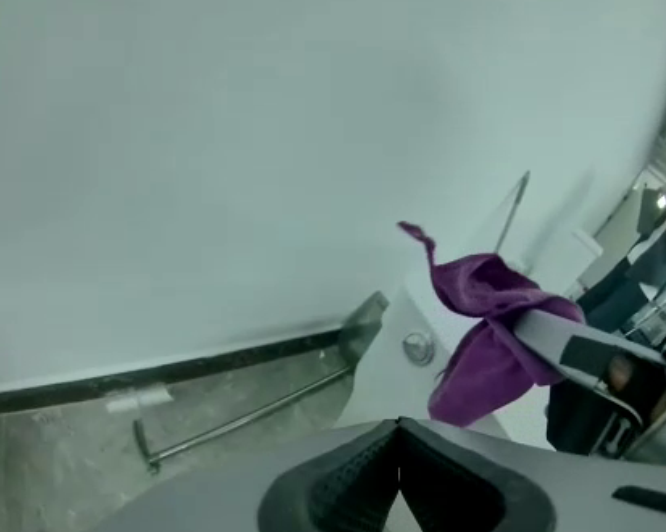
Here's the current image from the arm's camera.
Tell me the distance from the viewpoint to the surface at (x=582, y=373).
79 millimeters
Depth of the surface at (x=458, y=331) from the viewer?
277 millimeters
Estimate how far from the lens the surface at (x=531, y=166) is.
658 millimeters
The surface at (x=582, y=373) and the surface at (x=328, y=231): distance?
481 millimeters
